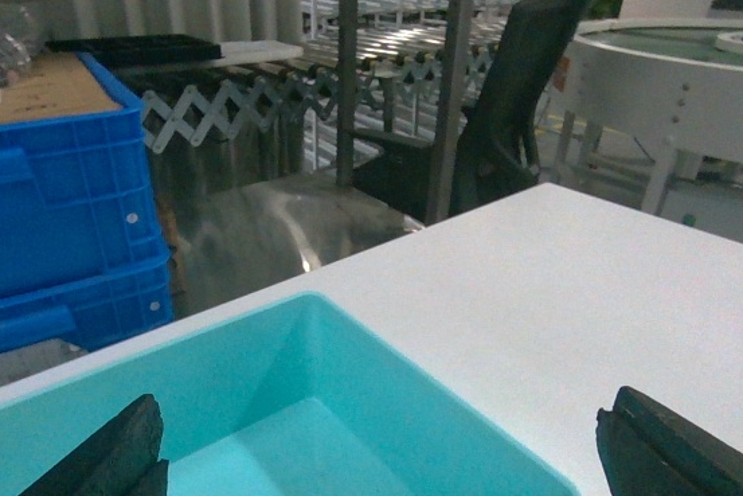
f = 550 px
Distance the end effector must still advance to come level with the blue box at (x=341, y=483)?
approximately 18.2 centimetres

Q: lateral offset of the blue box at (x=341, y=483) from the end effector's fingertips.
0.7 centimetres to the left

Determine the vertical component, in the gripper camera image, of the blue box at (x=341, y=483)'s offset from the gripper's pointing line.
24.9 centimetres down

